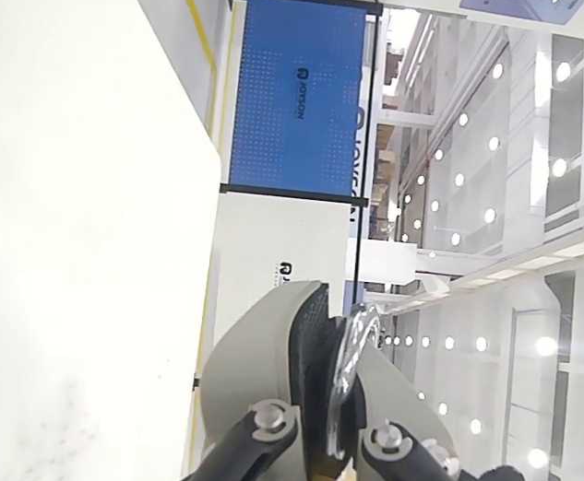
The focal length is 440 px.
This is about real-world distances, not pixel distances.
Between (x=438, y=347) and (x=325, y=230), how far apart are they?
8.041 metres

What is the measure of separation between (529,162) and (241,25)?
7.276 metres

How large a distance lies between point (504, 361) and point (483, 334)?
2.510 feet

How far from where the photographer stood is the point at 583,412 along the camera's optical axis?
709.2 cm

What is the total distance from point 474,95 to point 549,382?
637.0 centimetres

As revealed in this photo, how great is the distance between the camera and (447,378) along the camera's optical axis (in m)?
9.806

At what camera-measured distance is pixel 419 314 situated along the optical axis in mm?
10804

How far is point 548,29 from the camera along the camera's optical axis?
3429 millimetres

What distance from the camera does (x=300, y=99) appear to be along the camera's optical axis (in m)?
3.462

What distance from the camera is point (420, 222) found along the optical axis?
1039.4 centimetres

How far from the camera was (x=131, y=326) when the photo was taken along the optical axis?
436 millimetres

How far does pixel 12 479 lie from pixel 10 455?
0.016 metres

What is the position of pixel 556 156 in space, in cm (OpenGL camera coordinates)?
(521.8, 171.0, -859.8)

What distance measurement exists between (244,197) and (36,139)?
3.149 meters

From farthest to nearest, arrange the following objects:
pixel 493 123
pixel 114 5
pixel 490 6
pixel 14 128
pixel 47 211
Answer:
pixel 493 123 → pixel 490 6 → pixel 114 5 → pixel 47 211 → pixel 14 128

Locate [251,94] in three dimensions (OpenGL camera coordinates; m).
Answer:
(-0.285, 1.045, -3.496)

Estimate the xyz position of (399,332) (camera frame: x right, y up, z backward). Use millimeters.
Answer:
(2721, -2297, -10893)

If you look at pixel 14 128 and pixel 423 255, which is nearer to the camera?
pixel 14 128

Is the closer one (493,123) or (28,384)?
(28,384)

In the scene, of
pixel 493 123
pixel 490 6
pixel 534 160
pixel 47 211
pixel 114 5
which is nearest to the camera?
pixel 47 211

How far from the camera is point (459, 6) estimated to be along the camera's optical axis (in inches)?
132.39

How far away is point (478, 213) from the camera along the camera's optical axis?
9826 millimetres
